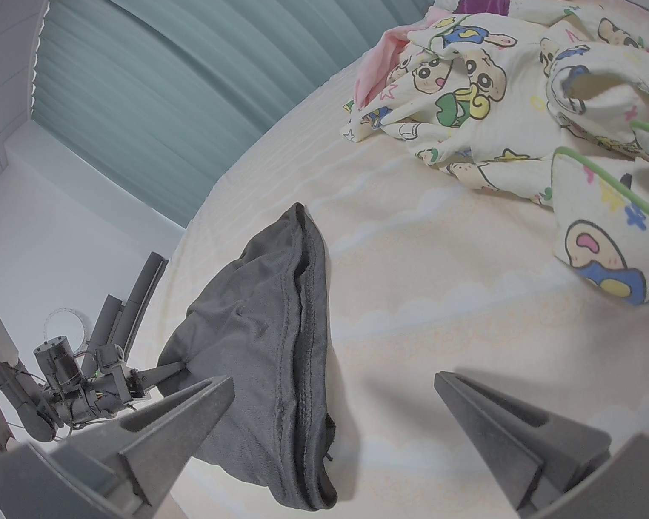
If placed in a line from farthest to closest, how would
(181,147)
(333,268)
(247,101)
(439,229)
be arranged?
1. (181,147)
2. (247,101)
3. (333,268)
4. (439,229)

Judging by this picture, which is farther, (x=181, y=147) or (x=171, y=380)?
(x=181, y=147)

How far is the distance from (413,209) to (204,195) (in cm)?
231.0

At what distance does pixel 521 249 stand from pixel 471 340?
0.06 m

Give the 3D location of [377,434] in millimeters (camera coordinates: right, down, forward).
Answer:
(28, 94, 97)

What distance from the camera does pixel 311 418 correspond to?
4.45 inches

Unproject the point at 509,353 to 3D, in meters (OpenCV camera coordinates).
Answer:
(0.086, 0.043, 0.078)

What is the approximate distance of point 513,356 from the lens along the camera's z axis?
0.08 metres

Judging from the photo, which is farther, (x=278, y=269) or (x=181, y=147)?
(x=181, y=147)

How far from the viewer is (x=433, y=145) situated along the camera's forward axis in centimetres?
16.2

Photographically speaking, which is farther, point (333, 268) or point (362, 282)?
point (333, 268)

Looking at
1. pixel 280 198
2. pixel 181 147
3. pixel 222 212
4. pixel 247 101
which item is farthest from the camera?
pixel 181 147

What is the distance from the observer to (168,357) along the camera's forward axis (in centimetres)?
26.3

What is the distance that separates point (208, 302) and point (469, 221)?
0.31m

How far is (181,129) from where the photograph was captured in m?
1.43

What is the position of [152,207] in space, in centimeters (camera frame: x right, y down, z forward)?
(-199.7, -61.5, 213.9)

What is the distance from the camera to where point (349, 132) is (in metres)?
0.30

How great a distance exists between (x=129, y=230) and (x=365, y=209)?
2746mm

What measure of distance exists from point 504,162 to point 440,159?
0.171ft

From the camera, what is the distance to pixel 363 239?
0.18 m

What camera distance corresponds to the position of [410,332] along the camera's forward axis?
0.386 feet

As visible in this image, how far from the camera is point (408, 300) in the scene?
12.9cm

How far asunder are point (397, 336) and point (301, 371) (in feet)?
0.22
